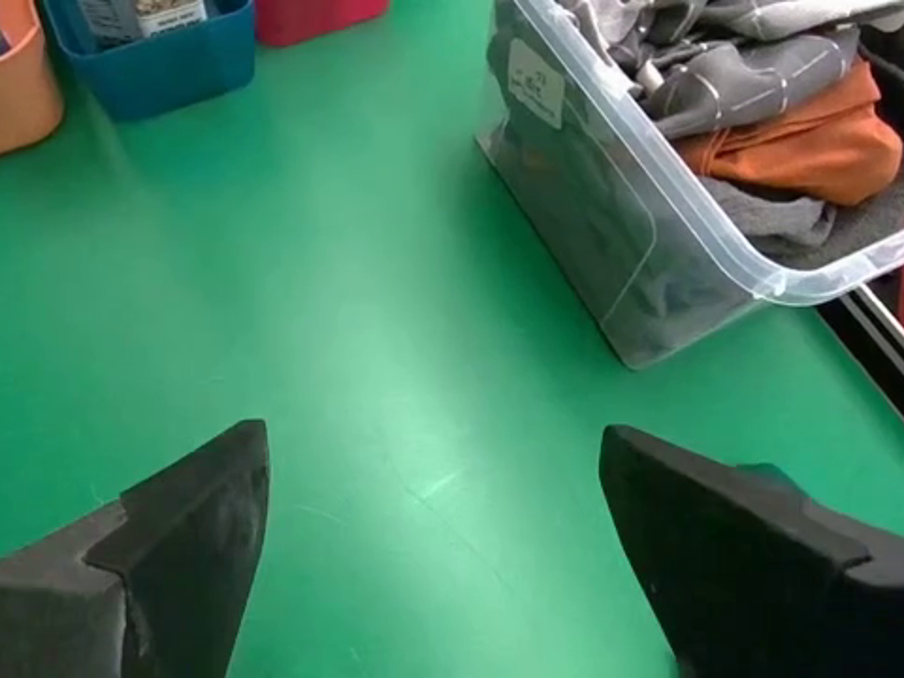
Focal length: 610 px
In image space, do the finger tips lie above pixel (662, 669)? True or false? true
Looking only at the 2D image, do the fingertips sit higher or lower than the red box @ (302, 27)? lower
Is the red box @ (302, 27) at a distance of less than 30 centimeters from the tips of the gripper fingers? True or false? false
